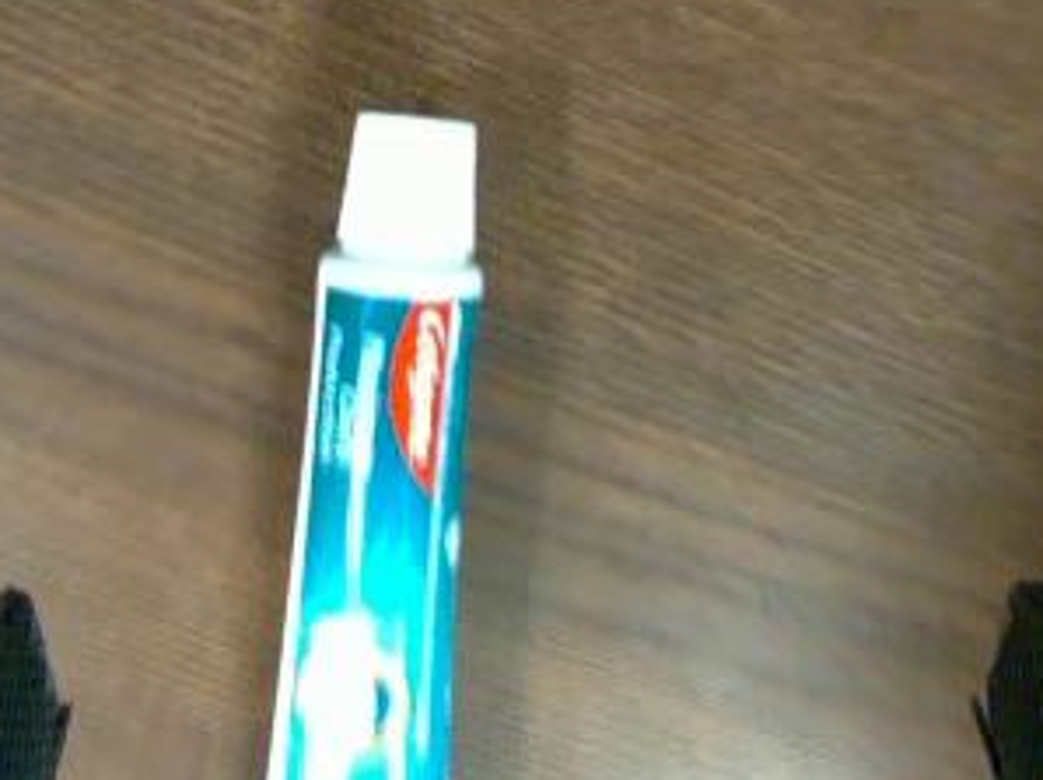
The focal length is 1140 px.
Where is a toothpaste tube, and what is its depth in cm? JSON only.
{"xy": [362, 722], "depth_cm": 14.9}
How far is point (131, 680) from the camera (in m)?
0.166
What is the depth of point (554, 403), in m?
0.171
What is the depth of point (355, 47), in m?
0.166
